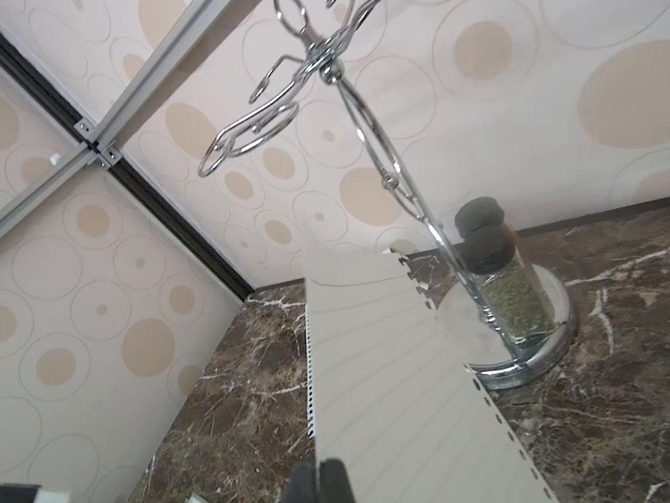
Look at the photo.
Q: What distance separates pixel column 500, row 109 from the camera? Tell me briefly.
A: Depth: 18.4 inches.
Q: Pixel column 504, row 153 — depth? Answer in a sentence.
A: It's roughly 19.8 inches from the lens.
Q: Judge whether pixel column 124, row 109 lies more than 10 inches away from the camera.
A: Yep.
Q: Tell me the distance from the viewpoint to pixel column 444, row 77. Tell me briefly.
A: Roughly 18.3 inches.
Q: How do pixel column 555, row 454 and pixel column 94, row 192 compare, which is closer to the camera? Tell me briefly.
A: Closer: pixel column 555, row 454
